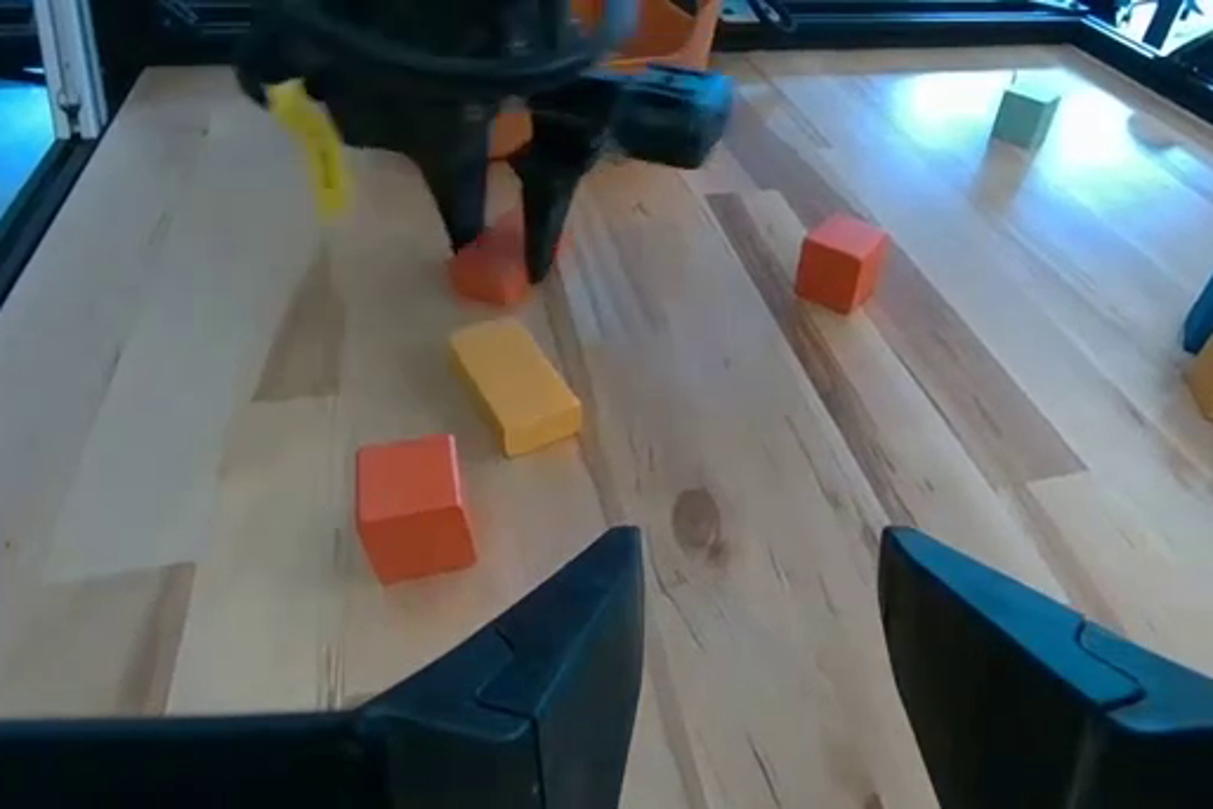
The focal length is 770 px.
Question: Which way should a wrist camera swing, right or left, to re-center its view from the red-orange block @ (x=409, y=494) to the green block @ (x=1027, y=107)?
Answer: right

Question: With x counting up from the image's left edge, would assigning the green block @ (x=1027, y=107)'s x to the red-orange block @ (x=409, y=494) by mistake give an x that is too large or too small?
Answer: too large

